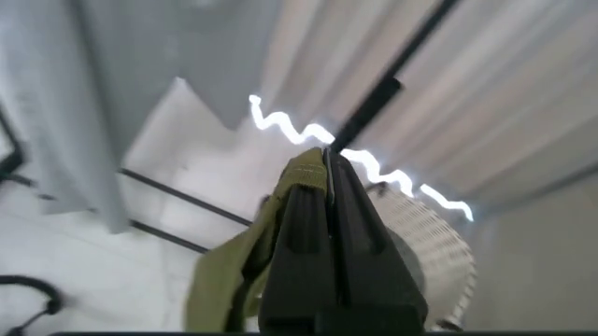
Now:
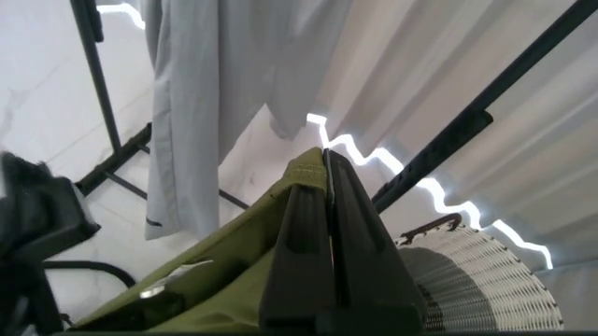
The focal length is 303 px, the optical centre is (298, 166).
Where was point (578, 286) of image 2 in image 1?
[490, 233]
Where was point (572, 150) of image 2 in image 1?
[480, 115]
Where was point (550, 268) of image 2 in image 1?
[471, 222]
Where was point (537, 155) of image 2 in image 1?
[453, 121]
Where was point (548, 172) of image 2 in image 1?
[463, 136]
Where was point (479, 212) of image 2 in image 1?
[410, 180]
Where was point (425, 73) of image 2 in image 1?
[351, 47]
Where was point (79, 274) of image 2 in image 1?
out of view
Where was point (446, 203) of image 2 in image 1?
[380, 174]
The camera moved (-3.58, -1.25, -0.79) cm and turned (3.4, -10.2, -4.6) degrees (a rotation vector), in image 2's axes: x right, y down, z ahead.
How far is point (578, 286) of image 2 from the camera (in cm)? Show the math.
Match in image 1: (490, 233)
Lens distortion: small
Without the rotation = (490, 233) rotated by (-3.4, 10.2, 4.6) degrees = (573, 284)
Disparity in x = 573 - 578 = -5 px, too small to triangulate
Depth by eye ≈ 111.3 cm
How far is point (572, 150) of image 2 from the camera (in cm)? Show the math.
Match in image 1: (480, 115)
Lens distortion: small
Without the rotation = (480, 115) rotated by (-3.4, 10.2, 4.6) degrees = (565, 147)
Disparity in x = 565 - 572 = -7 px, too small to triangulate
Depth by eye ≈ 97.1 cm
